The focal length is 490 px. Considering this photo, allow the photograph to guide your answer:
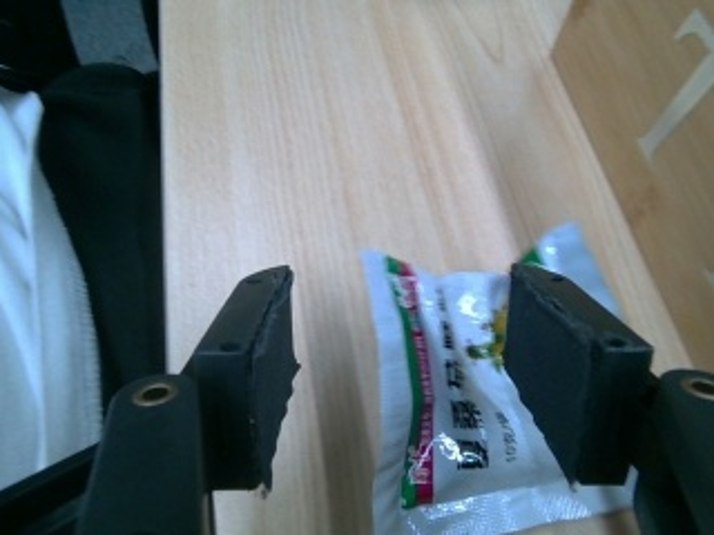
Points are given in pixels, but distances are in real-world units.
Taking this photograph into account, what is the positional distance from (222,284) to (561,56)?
0.474 feet

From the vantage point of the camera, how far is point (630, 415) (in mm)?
68

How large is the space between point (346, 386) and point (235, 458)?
0.204 feet

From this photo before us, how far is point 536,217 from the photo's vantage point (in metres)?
0.152

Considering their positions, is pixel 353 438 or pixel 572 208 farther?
pixel 572 208

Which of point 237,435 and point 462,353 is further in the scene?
point 462,353

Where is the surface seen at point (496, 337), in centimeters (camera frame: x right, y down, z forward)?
(3.6, 1.8, 12.6)

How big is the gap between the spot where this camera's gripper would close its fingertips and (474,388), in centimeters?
2.9

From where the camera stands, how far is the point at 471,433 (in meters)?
0.109

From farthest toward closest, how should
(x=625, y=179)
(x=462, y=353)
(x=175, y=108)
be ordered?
(x=175, y=108)
(x=625, y=179)
(x=462, y=353)

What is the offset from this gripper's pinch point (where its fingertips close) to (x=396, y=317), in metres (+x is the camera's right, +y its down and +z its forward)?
(-0.001, 0.005, 0.001)

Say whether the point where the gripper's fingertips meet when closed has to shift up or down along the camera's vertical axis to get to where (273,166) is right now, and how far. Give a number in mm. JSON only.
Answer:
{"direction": "up", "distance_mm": 40}

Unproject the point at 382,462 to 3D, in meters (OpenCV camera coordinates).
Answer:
(0.006, 0.043, 0.107)

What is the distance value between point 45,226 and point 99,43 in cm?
107.1

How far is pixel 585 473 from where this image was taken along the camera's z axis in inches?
2.82

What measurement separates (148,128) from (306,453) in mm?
166

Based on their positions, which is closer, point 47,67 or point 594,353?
point 594,353

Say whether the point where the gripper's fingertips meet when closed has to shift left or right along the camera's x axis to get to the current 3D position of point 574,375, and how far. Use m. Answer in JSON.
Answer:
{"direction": "right", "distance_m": 0.023}

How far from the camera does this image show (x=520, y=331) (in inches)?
3.57

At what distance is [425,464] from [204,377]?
60mm

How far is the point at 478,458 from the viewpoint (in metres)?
0.107

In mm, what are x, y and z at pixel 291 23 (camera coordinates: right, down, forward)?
(-26, -96, 190)

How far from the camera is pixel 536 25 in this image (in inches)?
7.47

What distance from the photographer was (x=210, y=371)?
0.221ft

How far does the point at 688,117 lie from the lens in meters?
0.123

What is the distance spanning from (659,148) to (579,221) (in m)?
0.030

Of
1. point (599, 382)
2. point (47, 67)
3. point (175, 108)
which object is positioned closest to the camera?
point (599, 382)
